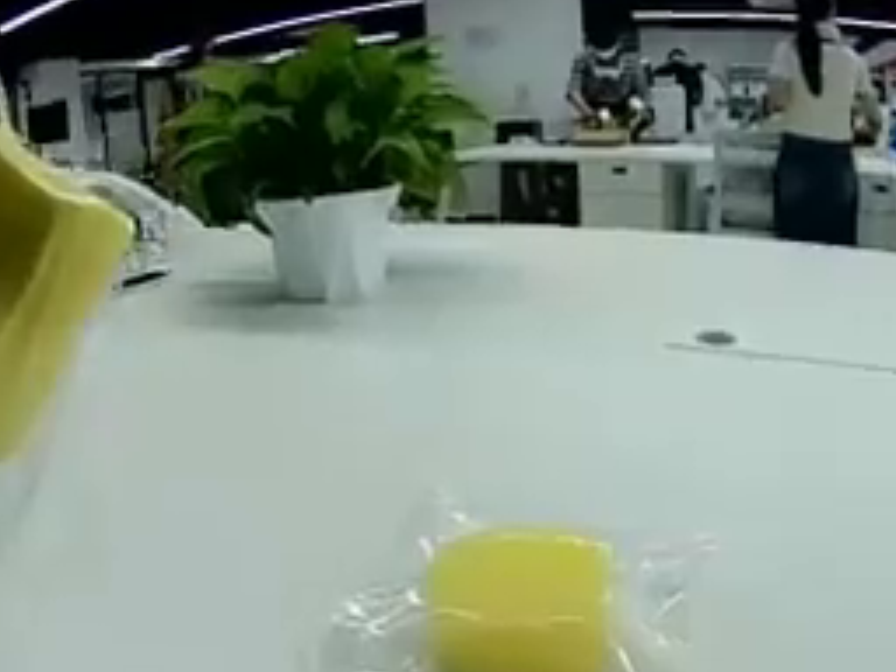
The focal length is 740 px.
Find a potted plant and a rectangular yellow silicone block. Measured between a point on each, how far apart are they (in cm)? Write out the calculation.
Potted plant: pixel (302, 145), depth ≈ 76.6 cm
Rectangular yellow silicone block: pixel (512, 596), depth ≈ 27.2 cm
Difference across the image ≈ 40.7 cm
Depth difference = 76.6 - 27.2 = 49.4 cm
Distance = sqrt(difference across the image^2 + depth difference^2) = sqrt(40.7^2 + 49.4^2) = 64.0 cm
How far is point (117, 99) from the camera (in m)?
5.438
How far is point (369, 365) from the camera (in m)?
0.642
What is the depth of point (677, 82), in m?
5.019
